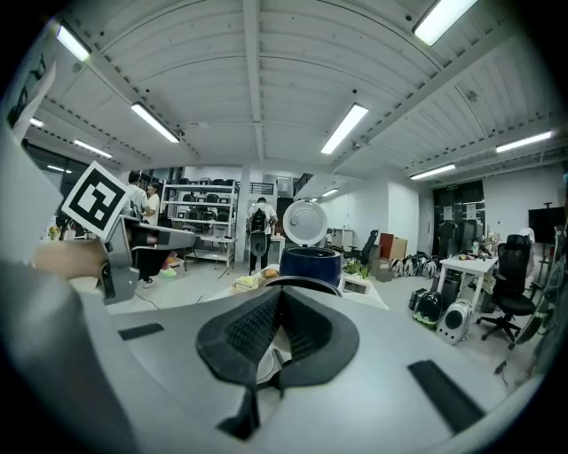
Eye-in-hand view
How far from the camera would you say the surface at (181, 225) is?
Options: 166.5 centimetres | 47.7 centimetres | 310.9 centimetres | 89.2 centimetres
310.9 centimetres
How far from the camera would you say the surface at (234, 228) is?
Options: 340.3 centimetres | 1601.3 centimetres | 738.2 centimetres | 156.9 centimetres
340.3 centimetres
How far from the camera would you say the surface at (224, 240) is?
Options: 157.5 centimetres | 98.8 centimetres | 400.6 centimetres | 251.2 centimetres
251.2 centimetres
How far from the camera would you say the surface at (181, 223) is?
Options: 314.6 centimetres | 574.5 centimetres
314.6 centimetres
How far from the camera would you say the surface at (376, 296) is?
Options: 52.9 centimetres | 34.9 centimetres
52.9 centimetres
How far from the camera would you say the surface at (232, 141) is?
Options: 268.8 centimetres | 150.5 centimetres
268.8 centimetres
